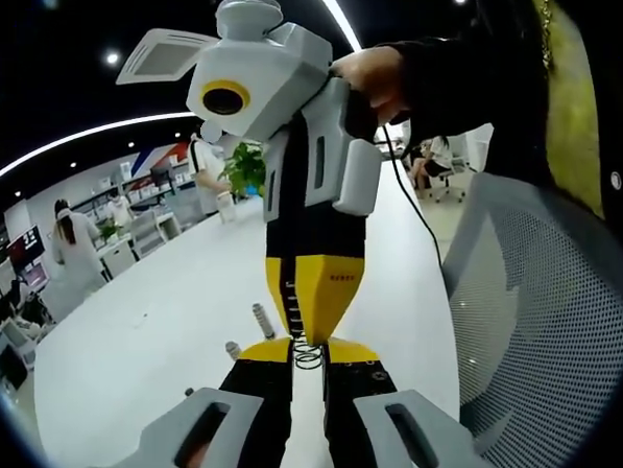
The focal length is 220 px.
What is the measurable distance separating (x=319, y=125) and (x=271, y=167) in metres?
0.053

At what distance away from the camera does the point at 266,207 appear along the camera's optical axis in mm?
144

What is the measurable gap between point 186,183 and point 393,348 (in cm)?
562.0

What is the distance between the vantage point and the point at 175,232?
2.722m

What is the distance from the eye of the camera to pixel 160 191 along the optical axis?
3.903 metres

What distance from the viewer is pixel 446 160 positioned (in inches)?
97.97

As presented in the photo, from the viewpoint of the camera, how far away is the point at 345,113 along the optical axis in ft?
0.299

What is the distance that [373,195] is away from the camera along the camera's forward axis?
93 millimetres

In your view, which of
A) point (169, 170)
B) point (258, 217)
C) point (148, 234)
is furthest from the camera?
point (169, 170)

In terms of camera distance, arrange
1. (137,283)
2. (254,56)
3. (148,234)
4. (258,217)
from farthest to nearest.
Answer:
(148,234) > (258,217) > (137,283) > (254,56)

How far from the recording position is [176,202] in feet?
8.592

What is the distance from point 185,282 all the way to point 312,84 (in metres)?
0.572

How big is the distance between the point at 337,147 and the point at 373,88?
0.075 meters

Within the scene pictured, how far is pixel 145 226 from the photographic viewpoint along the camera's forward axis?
7.877ft

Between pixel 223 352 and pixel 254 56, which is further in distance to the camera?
pixel 223 352

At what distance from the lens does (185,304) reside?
15.90 inches

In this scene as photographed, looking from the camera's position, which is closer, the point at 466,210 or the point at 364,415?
the point at 364,415

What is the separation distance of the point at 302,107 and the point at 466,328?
0.974 feet

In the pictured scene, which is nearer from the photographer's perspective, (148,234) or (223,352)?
(223,352)

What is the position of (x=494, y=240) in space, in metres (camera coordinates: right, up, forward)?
(0.239, -0.008, 0.216)

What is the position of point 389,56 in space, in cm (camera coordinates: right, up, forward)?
(5.7, 13.0, 11.5)

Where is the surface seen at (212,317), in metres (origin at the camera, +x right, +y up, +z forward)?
(-0.178, -0.148, 0.348)

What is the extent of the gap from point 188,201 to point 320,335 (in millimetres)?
3221
